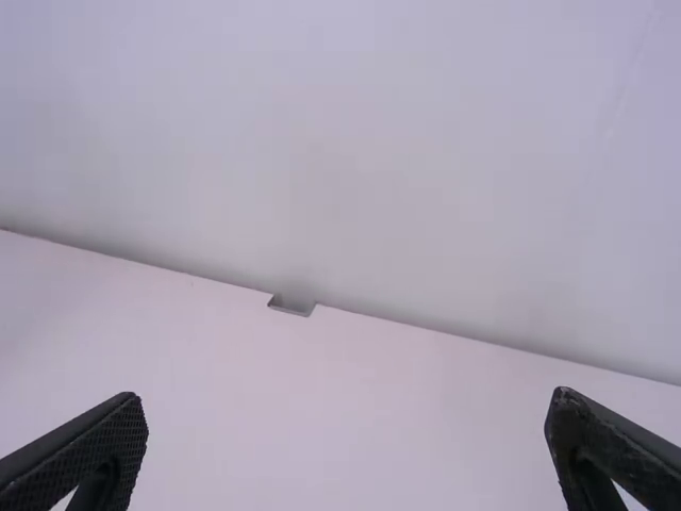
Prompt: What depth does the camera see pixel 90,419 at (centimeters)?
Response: About 7.7 cm

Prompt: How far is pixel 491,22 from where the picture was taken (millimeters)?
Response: About 389 mm

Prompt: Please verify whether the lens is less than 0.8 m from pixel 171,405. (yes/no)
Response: Yes

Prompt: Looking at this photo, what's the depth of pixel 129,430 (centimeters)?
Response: About 8.8 cm

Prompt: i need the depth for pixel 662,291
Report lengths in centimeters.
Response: About 47.4 cm

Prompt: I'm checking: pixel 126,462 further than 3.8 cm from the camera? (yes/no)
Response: Yes

